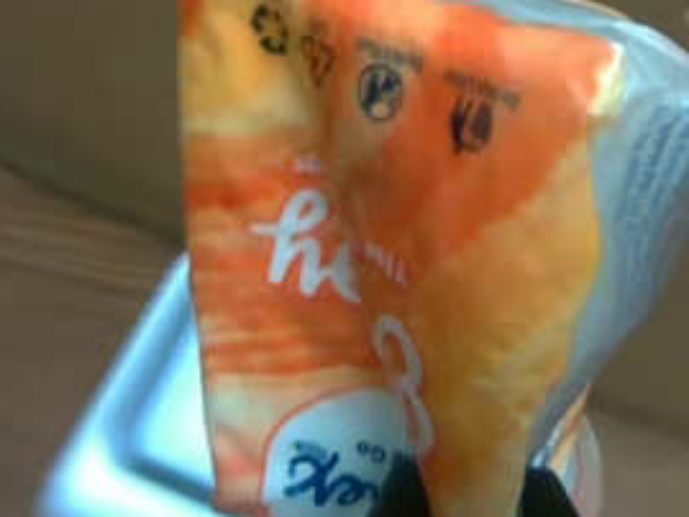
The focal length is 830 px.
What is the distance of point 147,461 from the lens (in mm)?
304

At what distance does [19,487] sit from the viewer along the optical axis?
0.366 meters

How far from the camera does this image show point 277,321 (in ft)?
0.326

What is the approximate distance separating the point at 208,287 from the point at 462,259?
3.7 centimetres

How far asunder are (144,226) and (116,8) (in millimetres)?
129

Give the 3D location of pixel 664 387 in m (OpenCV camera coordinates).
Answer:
(0.151, 0.062, 0.378)

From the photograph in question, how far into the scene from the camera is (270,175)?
0.307 ft

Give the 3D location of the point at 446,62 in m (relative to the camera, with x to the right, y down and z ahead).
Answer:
(0.009, -0.017, 0.072)

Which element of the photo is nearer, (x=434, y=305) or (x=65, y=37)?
(x=434, y=305)

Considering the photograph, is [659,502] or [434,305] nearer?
[434,305]

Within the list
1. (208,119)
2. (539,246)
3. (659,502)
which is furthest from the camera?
(659,502)

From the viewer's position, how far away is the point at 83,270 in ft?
1.386

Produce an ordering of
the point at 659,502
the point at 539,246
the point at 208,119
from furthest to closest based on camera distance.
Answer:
the point at 659,502, the point at 208,119, the point at 539,246

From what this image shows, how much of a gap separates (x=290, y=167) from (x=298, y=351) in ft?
0.072

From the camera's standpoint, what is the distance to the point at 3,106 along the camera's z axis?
17.02 inches

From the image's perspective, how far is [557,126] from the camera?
67mm

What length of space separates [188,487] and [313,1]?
246 millimetres

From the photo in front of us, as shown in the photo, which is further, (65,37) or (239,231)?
(65,37)

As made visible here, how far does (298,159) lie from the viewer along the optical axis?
92mm

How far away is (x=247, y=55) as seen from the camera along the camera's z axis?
0.089 metres

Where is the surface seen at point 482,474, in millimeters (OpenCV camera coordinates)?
(13, 20, 77)

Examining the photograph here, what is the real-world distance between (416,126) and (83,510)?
275 millimetres
